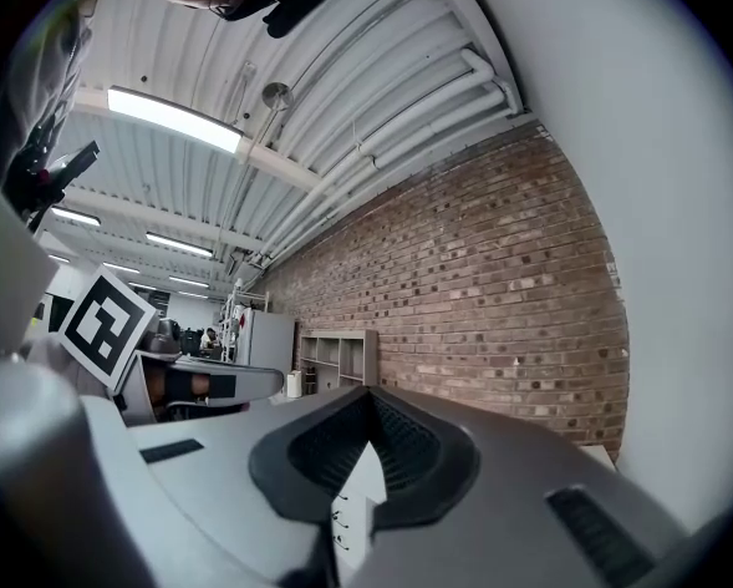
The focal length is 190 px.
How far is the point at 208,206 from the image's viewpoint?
2112 mm

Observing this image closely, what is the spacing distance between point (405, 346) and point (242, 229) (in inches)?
124.36

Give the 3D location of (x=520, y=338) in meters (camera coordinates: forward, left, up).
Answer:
(0.699, -0.698, -0.198)

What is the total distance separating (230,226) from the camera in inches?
103.56

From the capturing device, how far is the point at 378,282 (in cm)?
139.3

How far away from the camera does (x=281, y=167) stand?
4.795ft

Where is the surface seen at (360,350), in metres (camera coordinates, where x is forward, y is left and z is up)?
(1.353, 0.046, -0.418)

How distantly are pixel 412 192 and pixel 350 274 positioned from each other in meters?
0.85

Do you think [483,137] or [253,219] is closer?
[483,137]

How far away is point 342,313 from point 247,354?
1095 millimetres

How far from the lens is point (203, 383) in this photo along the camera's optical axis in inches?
4.28

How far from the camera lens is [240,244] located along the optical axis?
2852 mm

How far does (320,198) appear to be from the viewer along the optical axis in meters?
1.76

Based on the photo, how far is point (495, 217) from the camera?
867 mm

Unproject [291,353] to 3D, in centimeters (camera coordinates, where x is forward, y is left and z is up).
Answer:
(203.3, 86.0, -67.8)

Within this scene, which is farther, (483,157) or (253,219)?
(253,219)

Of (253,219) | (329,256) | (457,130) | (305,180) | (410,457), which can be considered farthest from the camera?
(253,219)

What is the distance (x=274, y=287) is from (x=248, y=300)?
51.8 centimetres

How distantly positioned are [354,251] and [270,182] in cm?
132.0

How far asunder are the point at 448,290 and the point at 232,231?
133.13 inches

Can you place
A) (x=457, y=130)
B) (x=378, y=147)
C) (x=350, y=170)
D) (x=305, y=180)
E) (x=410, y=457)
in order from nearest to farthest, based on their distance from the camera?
(x=410, y=457), (x=457, y=130), (x=378, y=147), (x=350, y=170), (x=305, y=180)

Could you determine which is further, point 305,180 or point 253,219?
point 253,219

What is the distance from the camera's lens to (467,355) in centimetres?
86.1
